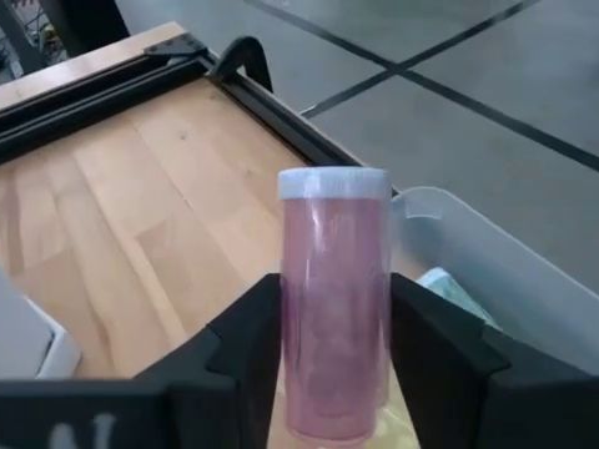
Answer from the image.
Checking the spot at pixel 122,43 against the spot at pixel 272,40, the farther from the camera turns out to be the spot at pixel 272,40.
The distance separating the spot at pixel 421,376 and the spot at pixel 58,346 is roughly 223 millimeters.
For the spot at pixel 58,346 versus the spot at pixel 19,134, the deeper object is the spot at pixel 19,134.
